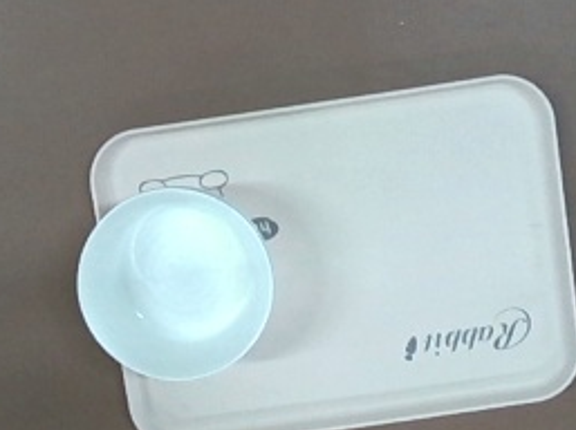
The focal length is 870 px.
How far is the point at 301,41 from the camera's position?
56.3 centimetres

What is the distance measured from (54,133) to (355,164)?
200 mm

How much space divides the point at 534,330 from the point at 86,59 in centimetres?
34.8

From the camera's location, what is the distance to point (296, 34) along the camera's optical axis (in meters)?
0.562

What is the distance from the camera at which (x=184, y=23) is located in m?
0.562

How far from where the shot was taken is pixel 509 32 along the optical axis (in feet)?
1.838

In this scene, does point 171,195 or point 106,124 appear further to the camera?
point 106,124

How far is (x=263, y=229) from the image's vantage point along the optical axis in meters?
0.579

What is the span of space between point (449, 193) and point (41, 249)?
27.5 cm

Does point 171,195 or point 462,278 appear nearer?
point 171,195

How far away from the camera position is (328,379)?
0.593 meters

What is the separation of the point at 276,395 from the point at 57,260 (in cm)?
17.4

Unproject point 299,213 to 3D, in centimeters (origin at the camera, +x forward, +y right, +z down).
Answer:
(57.7, 0.7, -0.1)

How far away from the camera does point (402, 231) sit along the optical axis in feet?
1.896

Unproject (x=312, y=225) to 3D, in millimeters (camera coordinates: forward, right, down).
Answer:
(578, 16, 6)

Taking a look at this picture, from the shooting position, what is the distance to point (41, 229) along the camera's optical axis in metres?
0.583

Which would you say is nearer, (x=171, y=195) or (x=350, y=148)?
(x=171, y=195)

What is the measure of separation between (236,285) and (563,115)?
0.241m

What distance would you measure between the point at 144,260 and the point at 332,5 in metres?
0.206

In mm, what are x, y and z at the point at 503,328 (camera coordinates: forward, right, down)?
(587, 144, 75)

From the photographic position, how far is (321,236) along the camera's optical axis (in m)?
0.579
